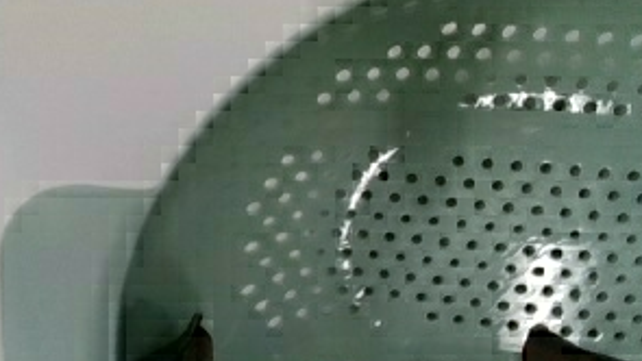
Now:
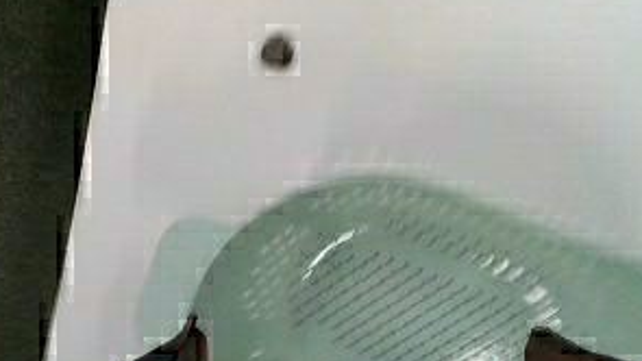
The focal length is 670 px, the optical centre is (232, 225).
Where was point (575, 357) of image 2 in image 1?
on the gripper
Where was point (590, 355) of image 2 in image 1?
on the gripper
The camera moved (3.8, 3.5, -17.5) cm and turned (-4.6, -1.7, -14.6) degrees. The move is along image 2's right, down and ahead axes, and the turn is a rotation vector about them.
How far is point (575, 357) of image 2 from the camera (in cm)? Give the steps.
Match in image 1: it moves with the camera, so can't triangulate
Estimated depth ≈ 15.0 cm
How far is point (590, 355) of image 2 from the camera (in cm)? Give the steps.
Match in image 1: it moves with the camera, so can't triangulate
Estimated depth ≈ 14.7 cm
